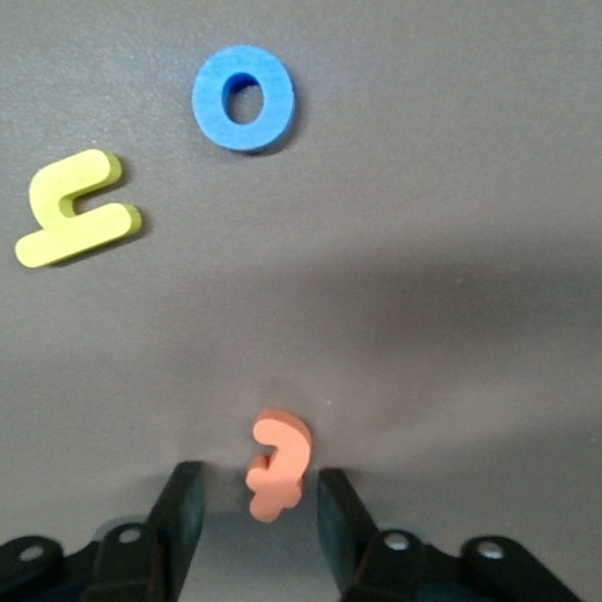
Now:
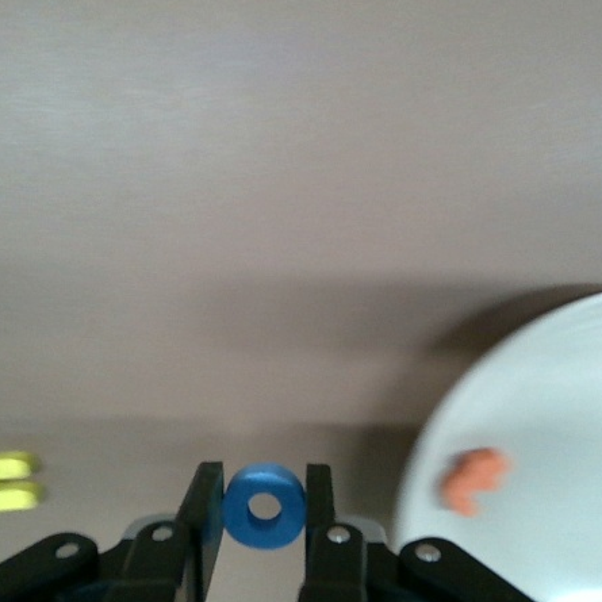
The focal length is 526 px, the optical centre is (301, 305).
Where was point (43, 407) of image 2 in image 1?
[120, 67]
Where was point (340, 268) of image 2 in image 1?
out of view
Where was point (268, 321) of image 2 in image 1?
out of view
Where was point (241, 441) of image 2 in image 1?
[452, 35]
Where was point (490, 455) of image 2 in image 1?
out of view
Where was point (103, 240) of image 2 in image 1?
out of view
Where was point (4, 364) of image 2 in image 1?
[46, 9]
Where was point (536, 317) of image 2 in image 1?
out of view
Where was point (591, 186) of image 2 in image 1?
out of view
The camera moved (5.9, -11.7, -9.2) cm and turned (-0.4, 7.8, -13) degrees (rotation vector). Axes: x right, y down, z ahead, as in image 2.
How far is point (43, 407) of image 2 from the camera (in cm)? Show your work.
Match in image 1: (120, 67)
Lens distortion: small
With the camera's turn undone = (120, 67) rotated by (0.4, -7.8, 13) degrees = (99, 5)
Parallax in y = 5 - 407 = -402 px
Pixels from centre = 5 - 305 = -300 px
Depth = (focal length * move down - pixels from centre * move ahead) / parallax = (526 * (-11.7) - (-300) * (-9.2)) / (-402) = (-6154.2 - 2760) / (-402) = -8914.2 / (-402) = 22.2 cm
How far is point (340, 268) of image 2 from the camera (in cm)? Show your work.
Match in image 1: out of view, so can't triangulate
Estimated depth ~ 21.1 cm
